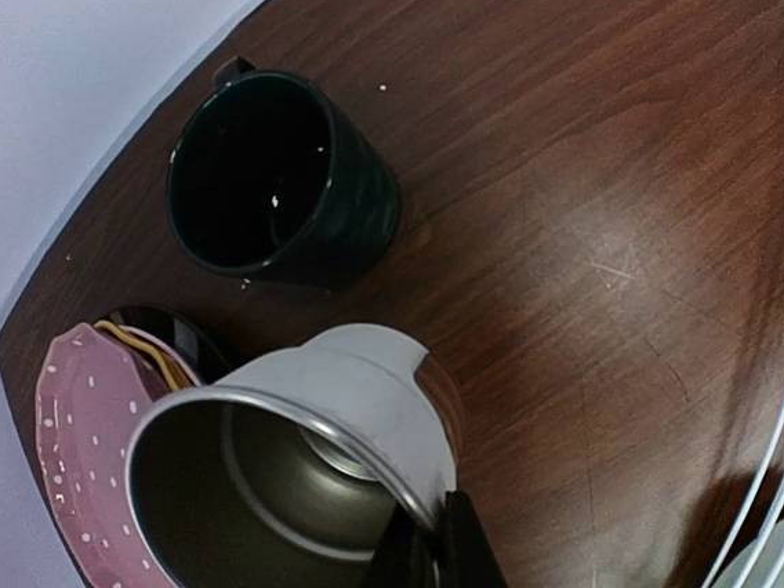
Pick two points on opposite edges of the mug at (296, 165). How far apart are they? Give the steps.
Actual size ≈ 7.5 cm
Edge pixels: (241, 278), (329, 101)
Size in the image = sqrt((329 - 241)^2 + (278 - 101)^2) = 198 px
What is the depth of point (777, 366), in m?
0.184
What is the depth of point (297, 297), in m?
0.255
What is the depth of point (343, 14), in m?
0.273
